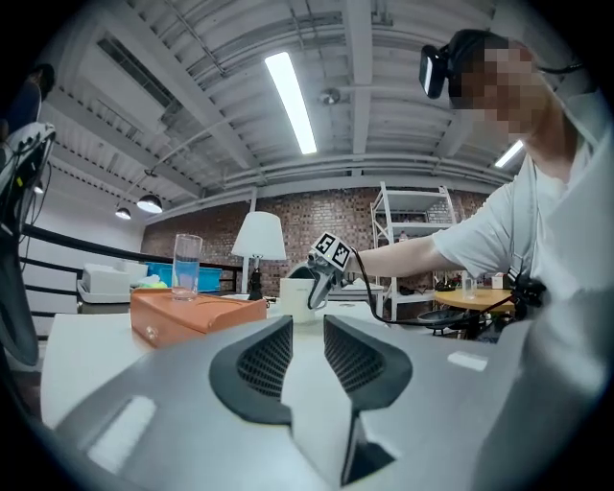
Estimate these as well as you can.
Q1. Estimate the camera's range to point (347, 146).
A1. The image puts point (347, 146) at a depth of 2.18 m.

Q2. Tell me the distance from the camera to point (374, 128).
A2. Point (374, 128) is at a depth of 1.74 m.

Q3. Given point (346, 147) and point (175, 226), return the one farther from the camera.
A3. Comparing how far point (346, 147) and point (175, 226) are from the camera, the farther is point (175, 226).

